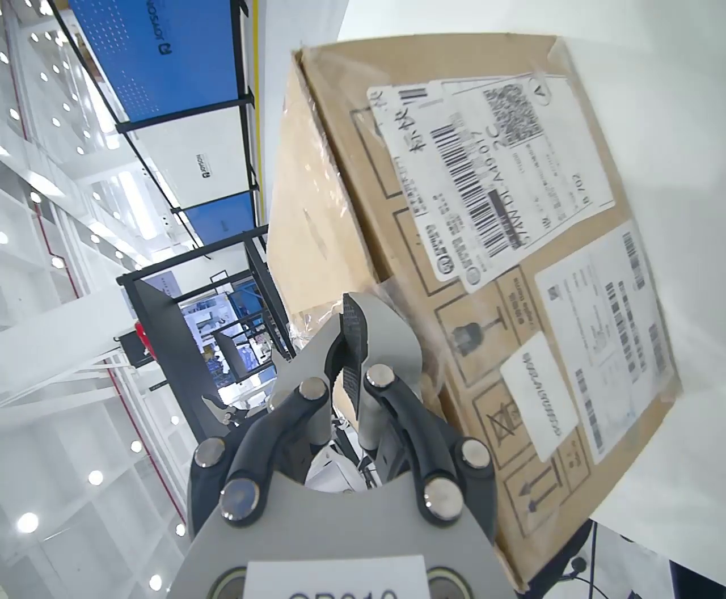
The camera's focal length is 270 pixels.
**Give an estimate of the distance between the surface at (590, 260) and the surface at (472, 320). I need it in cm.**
roughly 7.9 cm

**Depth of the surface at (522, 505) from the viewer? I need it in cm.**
roughly 11.5 cm

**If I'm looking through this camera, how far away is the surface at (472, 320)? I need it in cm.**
roughly 11.1 cm

